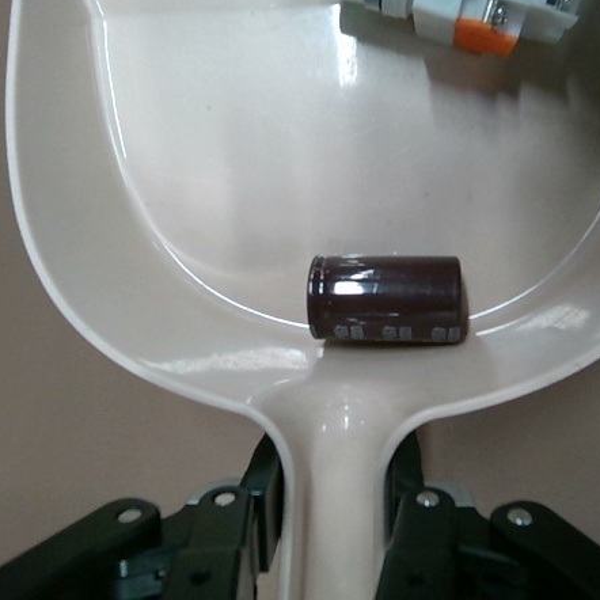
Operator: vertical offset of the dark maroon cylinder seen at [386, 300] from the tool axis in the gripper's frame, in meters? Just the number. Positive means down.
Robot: -0.05
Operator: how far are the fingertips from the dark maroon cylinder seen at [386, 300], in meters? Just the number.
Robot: 0.06
